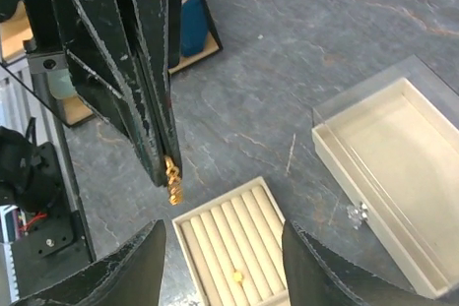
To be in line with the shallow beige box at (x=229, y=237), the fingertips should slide 3 mm to the right.
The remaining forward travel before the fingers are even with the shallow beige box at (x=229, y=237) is 181 mm.
